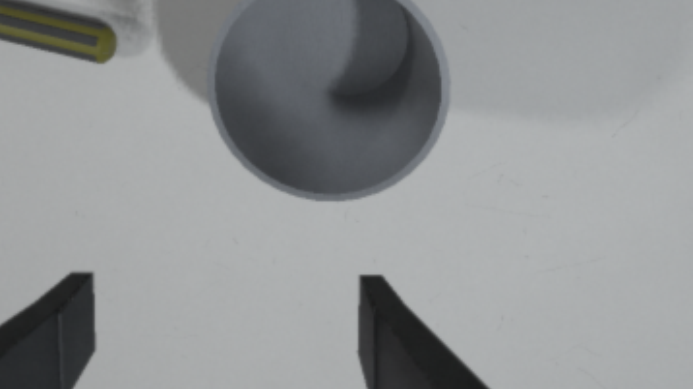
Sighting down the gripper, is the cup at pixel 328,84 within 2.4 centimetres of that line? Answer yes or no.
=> No
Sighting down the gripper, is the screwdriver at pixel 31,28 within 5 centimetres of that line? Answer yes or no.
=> No
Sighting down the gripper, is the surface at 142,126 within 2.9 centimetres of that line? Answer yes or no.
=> No
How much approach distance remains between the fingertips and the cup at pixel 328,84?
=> 21.4 centimetres
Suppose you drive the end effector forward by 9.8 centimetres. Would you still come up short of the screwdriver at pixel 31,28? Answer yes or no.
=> Yes
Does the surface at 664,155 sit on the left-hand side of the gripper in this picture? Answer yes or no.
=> No
